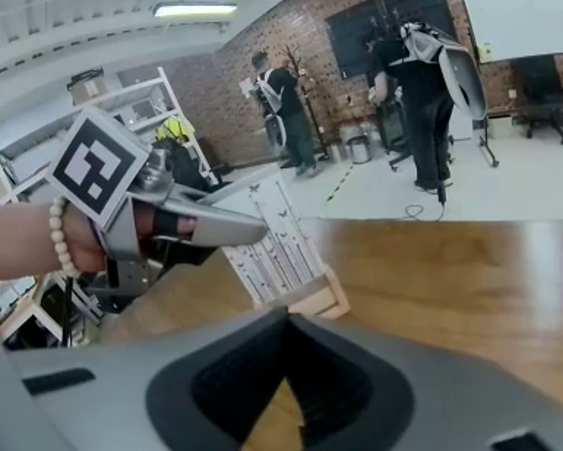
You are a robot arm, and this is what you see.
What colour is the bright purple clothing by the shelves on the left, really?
Yellow

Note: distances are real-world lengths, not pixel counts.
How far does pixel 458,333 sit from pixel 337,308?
5.5 inches

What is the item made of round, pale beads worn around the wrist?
a bracelet

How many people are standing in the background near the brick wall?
two

